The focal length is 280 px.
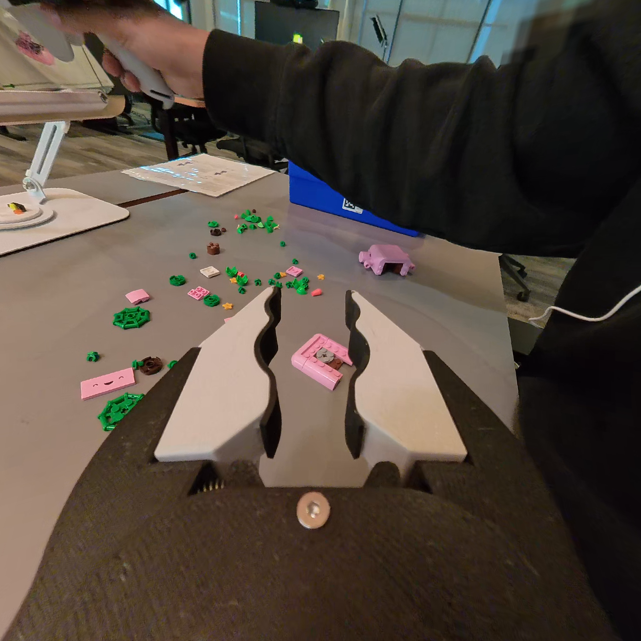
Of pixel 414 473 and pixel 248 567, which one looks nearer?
pixel 248 567

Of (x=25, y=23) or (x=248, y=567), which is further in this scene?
(x=25, y=23)

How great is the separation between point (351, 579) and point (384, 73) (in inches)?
12.88

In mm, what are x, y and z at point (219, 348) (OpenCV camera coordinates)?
(-34, 10, 94)

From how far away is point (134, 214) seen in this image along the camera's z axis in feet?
1.384

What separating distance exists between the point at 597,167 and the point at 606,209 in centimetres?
4.0

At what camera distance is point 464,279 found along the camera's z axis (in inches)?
16.80

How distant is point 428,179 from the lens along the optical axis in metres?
0.257

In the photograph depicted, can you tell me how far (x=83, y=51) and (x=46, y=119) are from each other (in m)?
0.099

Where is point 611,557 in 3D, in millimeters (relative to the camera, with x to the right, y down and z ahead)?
(148, 121, 142)

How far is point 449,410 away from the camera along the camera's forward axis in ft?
0.242

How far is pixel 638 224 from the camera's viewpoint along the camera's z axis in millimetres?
190

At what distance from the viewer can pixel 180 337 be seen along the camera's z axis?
251 millimetres

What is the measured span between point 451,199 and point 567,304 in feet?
0.442

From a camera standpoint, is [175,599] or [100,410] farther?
[100,410]

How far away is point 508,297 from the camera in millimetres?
1913

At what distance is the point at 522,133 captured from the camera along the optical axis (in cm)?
22.1

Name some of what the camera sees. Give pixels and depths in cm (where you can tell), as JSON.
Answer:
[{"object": "white stand", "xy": [41, 205], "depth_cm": 38.4}, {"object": "pink face tile", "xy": [107, 383], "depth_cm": 20.2}, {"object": "blue box", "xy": [320, 198], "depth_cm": 54.5}, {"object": "pink built model", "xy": [384, 259], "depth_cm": 37.7}, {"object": "clear-sleeved sheet", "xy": [198, 174]}, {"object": "grey table", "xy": [52, 334], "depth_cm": 23.1}]
